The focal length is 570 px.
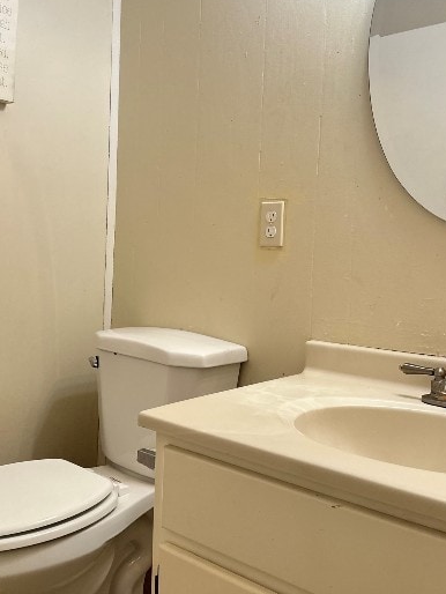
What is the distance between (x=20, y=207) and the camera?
151 centimetres

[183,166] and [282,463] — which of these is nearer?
[282,463]

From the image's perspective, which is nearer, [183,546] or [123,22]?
[183,546]

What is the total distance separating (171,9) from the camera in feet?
5.02

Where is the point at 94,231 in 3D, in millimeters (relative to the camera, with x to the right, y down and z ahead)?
(-388, -197, 1685)

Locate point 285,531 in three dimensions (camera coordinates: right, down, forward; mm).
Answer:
(75, 279, 704)

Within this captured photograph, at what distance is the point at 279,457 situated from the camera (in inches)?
27.3

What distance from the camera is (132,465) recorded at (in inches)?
54.7

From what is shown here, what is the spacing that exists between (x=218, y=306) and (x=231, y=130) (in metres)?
0.45

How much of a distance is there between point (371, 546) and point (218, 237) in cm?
92

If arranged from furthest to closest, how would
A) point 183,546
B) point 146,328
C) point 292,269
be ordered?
1. point 146,328
2. point 292,269
3. point 183,546

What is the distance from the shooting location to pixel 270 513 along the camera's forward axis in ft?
2.35

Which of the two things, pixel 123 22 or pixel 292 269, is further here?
pixel 123 22

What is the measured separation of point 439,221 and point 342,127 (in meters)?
0.29

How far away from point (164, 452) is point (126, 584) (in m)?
0.74

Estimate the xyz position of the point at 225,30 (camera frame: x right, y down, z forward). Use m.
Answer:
(0.01, -0.68, 1.41)

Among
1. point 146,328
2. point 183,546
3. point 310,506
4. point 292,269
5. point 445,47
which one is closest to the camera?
point 310,506

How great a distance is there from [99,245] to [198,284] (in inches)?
15.6

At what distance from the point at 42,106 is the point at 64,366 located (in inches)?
29.2

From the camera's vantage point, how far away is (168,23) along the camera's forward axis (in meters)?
1.54

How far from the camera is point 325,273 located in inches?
49.1

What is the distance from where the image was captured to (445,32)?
1.07 meters

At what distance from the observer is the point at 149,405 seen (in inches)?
52.7
